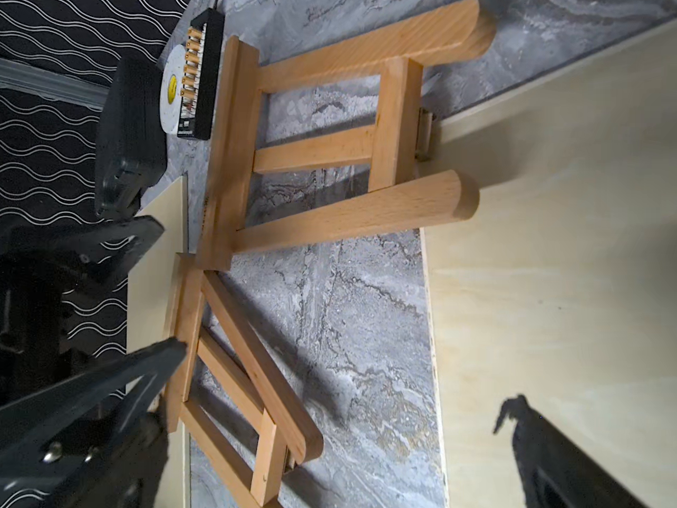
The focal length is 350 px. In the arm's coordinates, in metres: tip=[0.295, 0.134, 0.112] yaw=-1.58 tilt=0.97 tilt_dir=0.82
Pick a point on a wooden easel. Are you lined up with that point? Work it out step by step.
Wooden easel: pixel (447, 35)
Going straight down, the gripper lands at: (504, 370)
Offset right in the image ~ -0.004 m
Offset up in the image ~ 0.142 m
Image right, in the arm's axes = (cos(yaw), sin(yaw)) = (cos(-1.58), sin(-1.58)) = (-0.009, -1.000)
Image up, in the arm's axes = (-sin(yaw), cos(yaw)) = (1.000, -0.009)
Move = offset right * image right + offset up * image up = -0.004 * (-0.009, -1.000) + 0.142 * (1.000, -0.009) = (0.142, 0.003) m
Goal = tip + move = (0.295, 0.134) + (0.142, 0.003) = (0.437, 0.137) m
Distance to move = sqrt(0.142**2 + 0.003**2) = 0.142 m
Lined up (within 0.02 m)? 0.142 >= 0.02, so no
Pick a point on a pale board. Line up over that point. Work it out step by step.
Pale board: pixel (647, 281)
Going straight down, the gripper lands at: (504, 370)
Offset right in the image ~ 0.054 m
Offset up in the image ~ 0.037 m
Image right, in the arm's axes = (cos(yaw), sin(yaw)) = (cos(-1.58), sin(-1.58)) = (-0.009, -1.000)
Image up, in the arm's axes = (-sin(yaw), cos(yaw)) = (1.000, -0.009)
Move = offset right * image right + offset up * image up = 0.054 * (-0.009, -1.000) + 0.037 * (1.000, -0.009) = (0.037, -0.054) m
Goal = tip + move = (0.295, 0.134) + (0.037, -0.054) = (0.332, 0.080) m
Distance to move = sqrt(0.037**2 + (-0.054)**2) = 0.065 m
Lined up already (within 0.02 m)? 0.065 >= 0.02, so no
